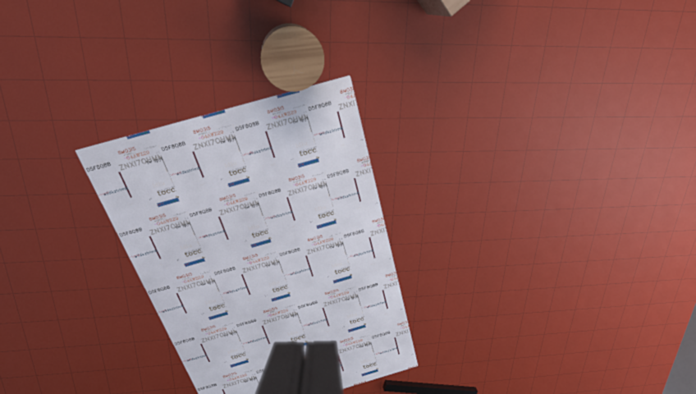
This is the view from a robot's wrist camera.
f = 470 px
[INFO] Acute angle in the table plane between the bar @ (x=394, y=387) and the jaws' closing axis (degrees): 15°
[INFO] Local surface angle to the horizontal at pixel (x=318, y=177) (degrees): 0°
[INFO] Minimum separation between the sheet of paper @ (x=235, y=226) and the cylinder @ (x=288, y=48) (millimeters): 6 mm
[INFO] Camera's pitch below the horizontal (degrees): 66°
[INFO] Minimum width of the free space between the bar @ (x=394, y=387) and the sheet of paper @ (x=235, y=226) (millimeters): 5 mm
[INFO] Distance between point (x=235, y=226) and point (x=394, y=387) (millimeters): 235 mm
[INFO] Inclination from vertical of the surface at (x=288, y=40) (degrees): 90°
